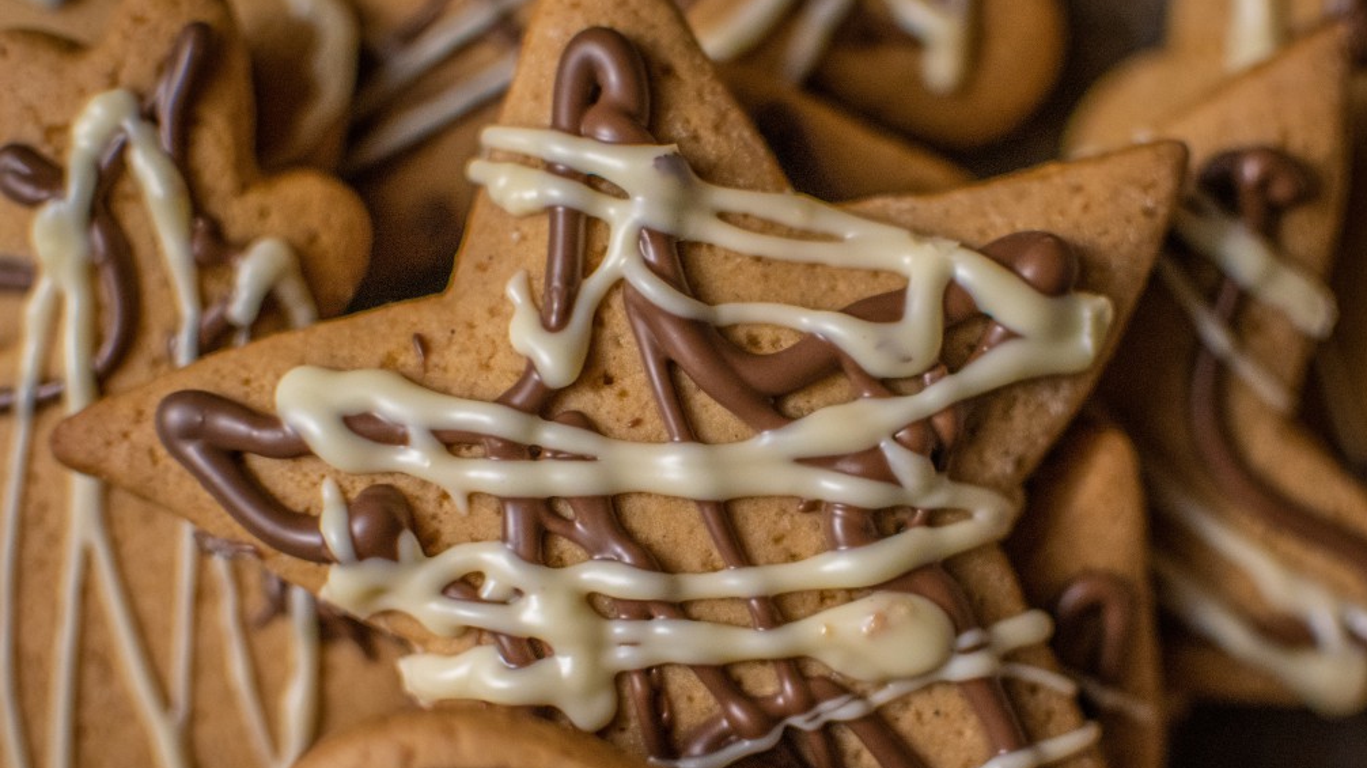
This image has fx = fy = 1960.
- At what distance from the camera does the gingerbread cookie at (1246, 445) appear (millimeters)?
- 136mm
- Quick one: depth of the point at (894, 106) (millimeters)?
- 145mm
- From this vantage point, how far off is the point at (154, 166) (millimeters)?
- 125mm
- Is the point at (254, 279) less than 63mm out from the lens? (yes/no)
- No
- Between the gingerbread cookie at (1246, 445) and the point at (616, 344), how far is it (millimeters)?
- 46mm
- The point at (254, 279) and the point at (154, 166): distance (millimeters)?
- 10mm
